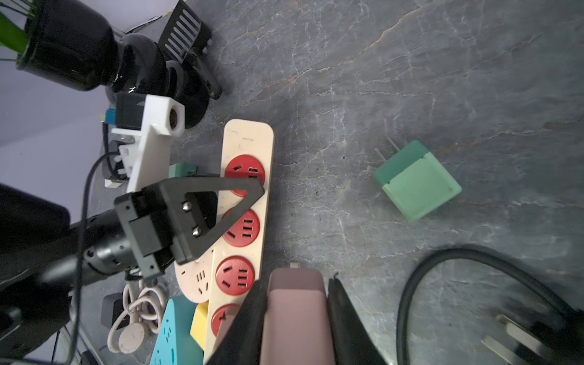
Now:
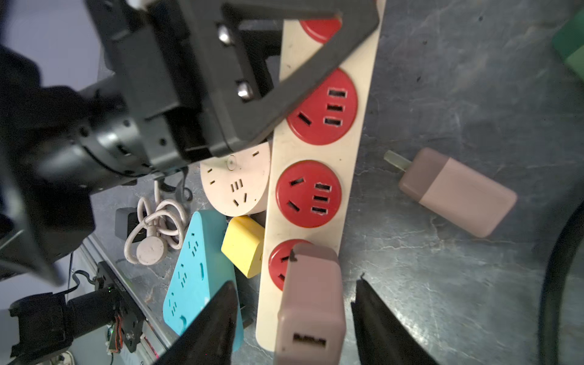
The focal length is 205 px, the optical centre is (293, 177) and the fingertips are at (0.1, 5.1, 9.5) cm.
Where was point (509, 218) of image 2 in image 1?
[377, 294]
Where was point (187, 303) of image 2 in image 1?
out of view
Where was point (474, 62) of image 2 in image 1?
[344, 184]
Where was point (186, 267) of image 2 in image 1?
[161, 353]
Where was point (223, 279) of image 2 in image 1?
[191, 362]
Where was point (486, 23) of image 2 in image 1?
[347, 161]
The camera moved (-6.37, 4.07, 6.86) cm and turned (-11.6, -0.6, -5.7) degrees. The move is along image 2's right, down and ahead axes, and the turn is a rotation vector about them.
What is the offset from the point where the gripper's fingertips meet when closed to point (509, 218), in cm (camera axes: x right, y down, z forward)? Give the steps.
In image 1: (377, 294)
Lens distortion: small
Corrected for the turn = (377, 294) rotated by (11.6, 0.6, 5.7) degrees = (363, 251)
Parallax in x = 363 - 509 = -146 px
Pixels from centre = 363 - 293 = 70 px
Depth = (focal length · move right - pixels from centre · move ahead) / parallax = (205 · (-6.37) - 70 · 6.86) / (-146) = (-1305.85 - 480.2) / (-146) = -1786.05 / (-146) = 12.2 cm
Right of the camera ≈ 12.9 cm
Down from the camera ≈ 2.3 cm
From the fingertips = (right, down, depth) - fingertips = (12.9, 2.3, 12.2) - (0.1, 5.1, 9.5) = (12.8, -2.8, 2.7) cm
Is that point where the fingertips would close? no
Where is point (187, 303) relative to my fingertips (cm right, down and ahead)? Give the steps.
In image 1: out of view, so can't triangulate
Depth ≈ 22.4 cm
Right of the camera ≈ -11.7 cm
Down from the camera ≈ 12.9 cm
From the fingertips = (right, down, depth) - fingertips = (-11.7, 12.9, 22.4) - (0.1, 5.1, 9.5) = (-11.8, 7.8, 12.9) cm
Is that point where the fingertips would close? no
